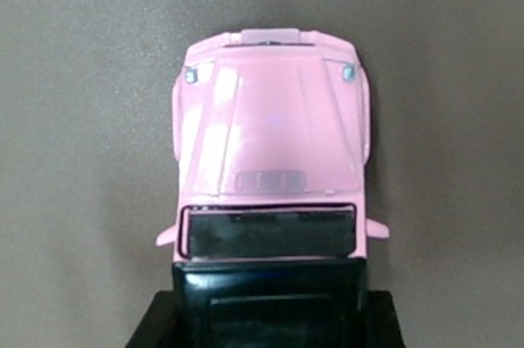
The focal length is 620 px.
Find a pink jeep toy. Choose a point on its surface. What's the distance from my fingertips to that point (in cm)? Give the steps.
Where the fingertips would meet: pixel (272, 322), depth ≈ 16.4 cm
Pink jeep toy: pixel (268, 100), depth ≈ 14.6 cm
Ahead = object depth − fingertip depth = 14.6 − 16.4 = -1.8 cm
Right of the fingertips ≈ 0.0 cm
Down from the fingertips ≈ -6.0 cm
Straight-line distance = √(ahead² + right² + down²) = √((-1.8)² + 0.0² + (-6.0)²) = 6.3 cm
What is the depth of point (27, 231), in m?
0.18
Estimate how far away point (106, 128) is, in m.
0.18
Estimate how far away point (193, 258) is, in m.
0.13
